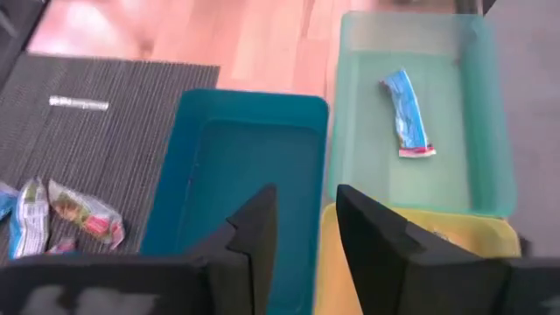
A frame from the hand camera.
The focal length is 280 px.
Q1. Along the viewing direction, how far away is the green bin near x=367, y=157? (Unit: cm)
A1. Looks like 37.6 centimetres.

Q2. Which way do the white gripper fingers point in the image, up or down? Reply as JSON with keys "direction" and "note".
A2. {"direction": "up", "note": "the gripper fingers are black, not white"}

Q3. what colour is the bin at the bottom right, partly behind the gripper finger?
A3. Yellow-orange

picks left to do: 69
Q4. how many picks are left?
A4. There are 69 picks left to do.

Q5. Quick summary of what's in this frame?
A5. A black two-fingered gripper hovers over a few coloured plastic bins, with some shiny wrapped packets lying on a dark mat to the left.

